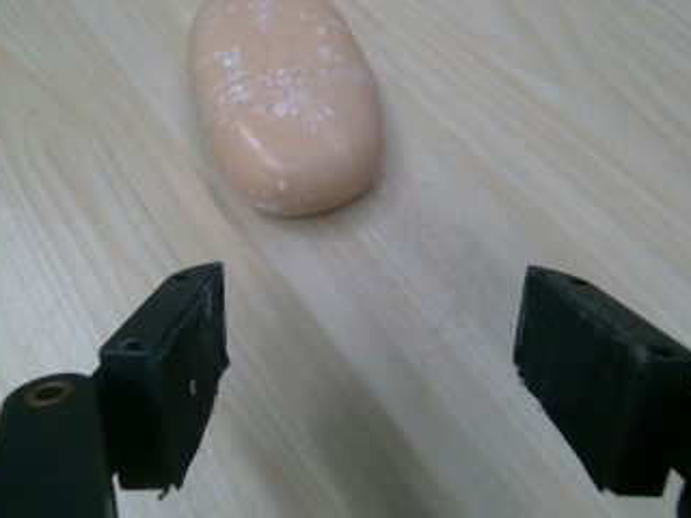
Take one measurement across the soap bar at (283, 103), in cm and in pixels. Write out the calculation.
True size ≈ 5.5 cm
Edge pixels: (200, 116), (373, 91)
Apparent size = sqrt((373 - 200)^2 + (116 - 91)^2) = 175 px
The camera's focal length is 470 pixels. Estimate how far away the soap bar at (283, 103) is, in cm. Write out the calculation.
Distance from the camera = focal length * true size / apparent size = 470 * 5.5 / 175 = 14.8 cm
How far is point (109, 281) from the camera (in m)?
0.148
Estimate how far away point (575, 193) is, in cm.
15.9
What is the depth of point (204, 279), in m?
0.087
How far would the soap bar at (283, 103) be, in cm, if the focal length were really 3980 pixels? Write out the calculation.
Distance from the camera = focal length * true size / apparent size = 3980 * 5.5 / 175 = 125.1 cm
